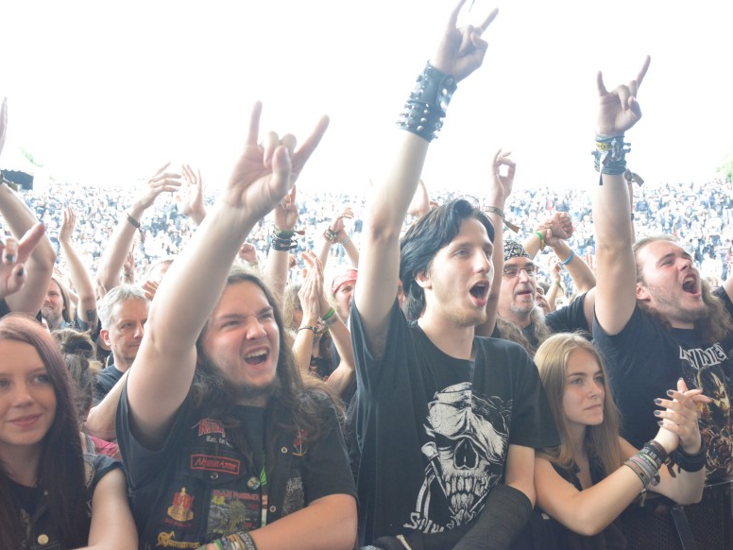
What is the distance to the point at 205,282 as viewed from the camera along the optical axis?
5.01ft

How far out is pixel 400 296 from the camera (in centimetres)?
334

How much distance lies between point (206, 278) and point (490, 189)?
179 centimetres

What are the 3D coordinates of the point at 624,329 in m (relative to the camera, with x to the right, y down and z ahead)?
(1.02, 0.21, 2.75)

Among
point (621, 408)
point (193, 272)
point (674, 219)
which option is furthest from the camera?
point (674, 219)

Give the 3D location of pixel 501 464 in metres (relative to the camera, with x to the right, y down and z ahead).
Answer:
(0.40, 0.57, 2.09)

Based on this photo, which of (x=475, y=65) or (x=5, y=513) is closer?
(x=5, y=513)

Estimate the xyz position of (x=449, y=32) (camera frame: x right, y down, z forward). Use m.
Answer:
(0.24, -0.69, 1.99)

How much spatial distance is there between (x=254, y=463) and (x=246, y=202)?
68cm

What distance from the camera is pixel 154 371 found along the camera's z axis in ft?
5.25

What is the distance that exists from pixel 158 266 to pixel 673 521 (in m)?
2.64

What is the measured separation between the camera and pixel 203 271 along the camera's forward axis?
152 centimetres

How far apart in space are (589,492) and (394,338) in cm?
78

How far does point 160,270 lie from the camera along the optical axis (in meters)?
3.61

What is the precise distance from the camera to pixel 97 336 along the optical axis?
12.6 ft

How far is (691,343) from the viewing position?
2823 mm

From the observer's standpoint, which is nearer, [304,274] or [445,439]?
[445,439]

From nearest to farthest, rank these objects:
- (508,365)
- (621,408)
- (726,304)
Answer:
(508,365) < (621,408) < (726,304)

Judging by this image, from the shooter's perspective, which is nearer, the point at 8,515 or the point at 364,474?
the point at 8,515

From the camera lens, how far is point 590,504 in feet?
6.92

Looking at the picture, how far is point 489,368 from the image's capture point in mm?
2184

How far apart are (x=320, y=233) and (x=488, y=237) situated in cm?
194

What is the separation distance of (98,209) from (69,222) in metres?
21.3
